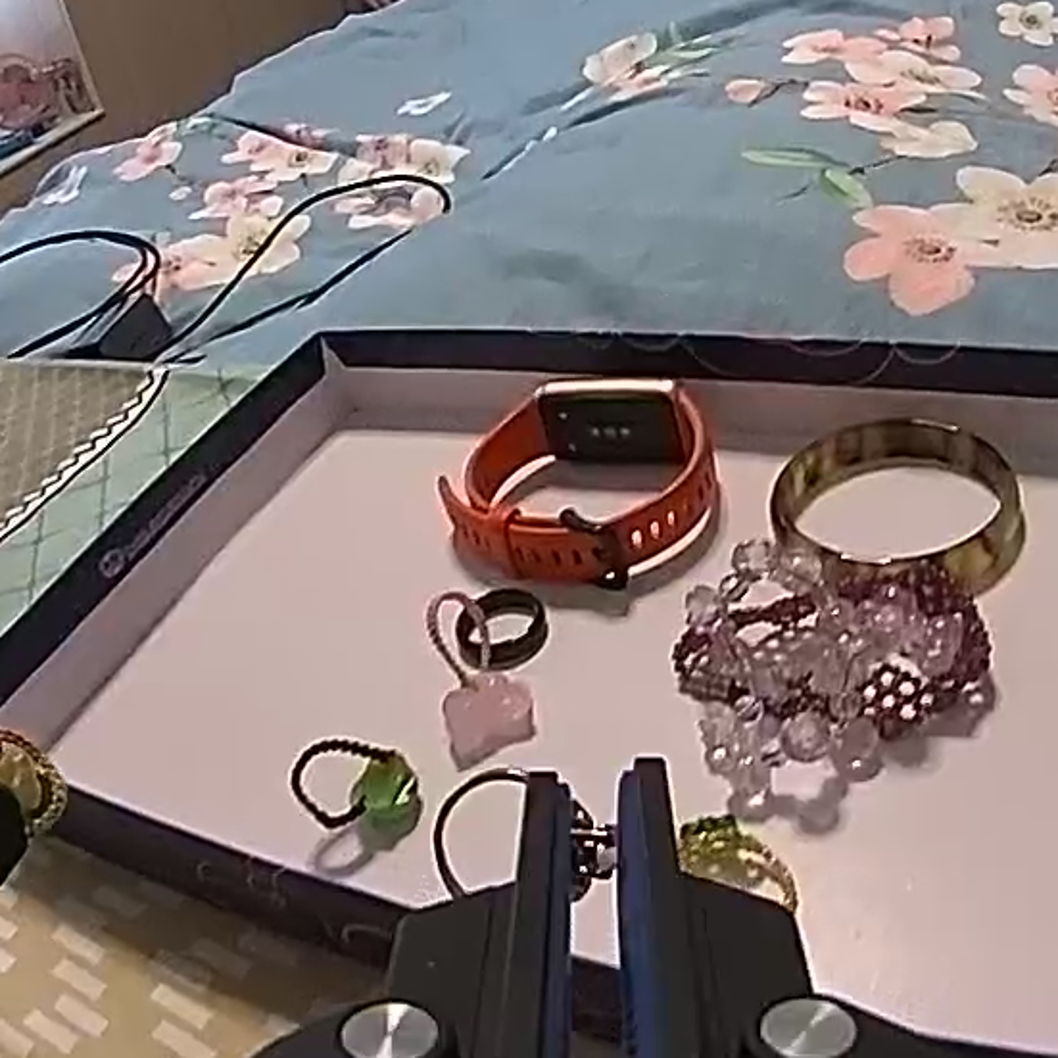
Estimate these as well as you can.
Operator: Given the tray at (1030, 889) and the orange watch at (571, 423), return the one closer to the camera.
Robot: The tray.
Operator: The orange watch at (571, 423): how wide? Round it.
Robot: 7 centimetres.
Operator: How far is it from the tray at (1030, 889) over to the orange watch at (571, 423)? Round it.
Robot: 18 centimetres.
